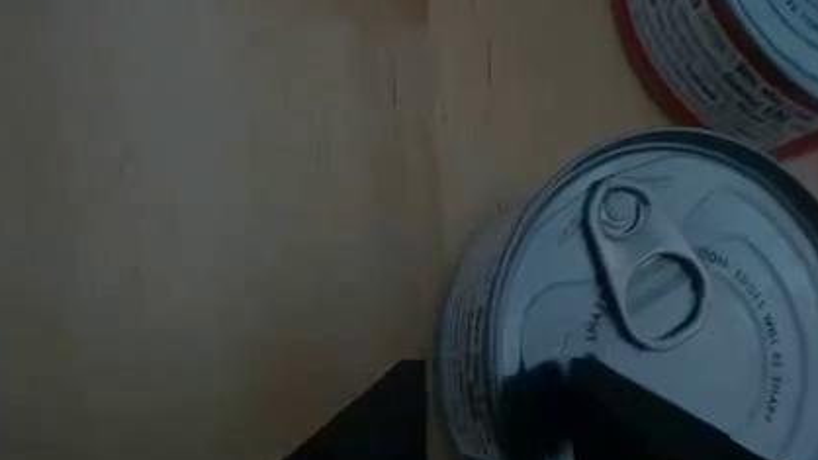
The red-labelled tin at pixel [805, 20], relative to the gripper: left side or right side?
right
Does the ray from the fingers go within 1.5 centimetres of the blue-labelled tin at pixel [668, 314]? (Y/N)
N
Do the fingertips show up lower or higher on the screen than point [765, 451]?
higher
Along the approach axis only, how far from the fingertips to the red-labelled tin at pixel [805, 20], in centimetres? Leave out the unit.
5.2
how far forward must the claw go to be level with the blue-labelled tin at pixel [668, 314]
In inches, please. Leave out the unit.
0.4
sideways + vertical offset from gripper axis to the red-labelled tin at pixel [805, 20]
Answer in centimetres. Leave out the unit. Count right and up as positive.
6.9, 6.0
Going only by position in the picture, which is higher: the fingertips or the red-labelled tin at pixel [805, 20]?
the red-labelled tin at pixel [805, 20]
